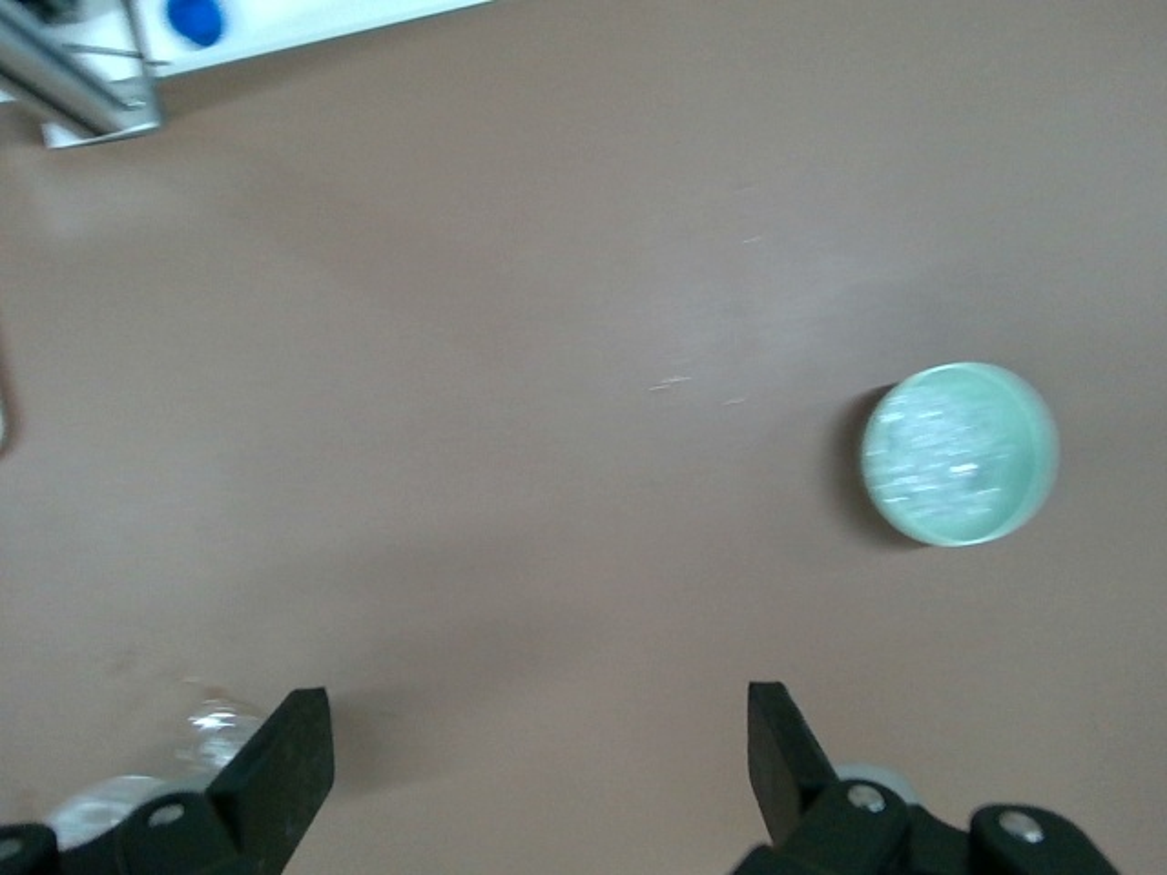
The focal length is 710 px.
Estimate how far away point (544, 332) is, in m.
0.559
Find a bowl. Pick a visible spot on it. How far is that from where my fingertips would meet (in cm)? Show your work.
Where the fingertips would meet: pixel (541, 697), depth ~ 16.4 cm
Bowl: pixel (958, 456), depth ~ 53.8 cm
Ahead = object depth - fingertip depth = 53.8 - 16.4 = 37.4 cm
Right of the fingertips ~ 29.5 cm
Down from the fingertips ~ -4.7 cm
Distance = sqrt(ahead**2 + right**2 + down**2) = sqrt(37.4**2 + 29.5**2 + (-4.7)**2) = 47.9 cm
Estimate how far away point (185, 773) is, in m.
0.558
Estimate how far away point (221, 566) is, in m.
0.557
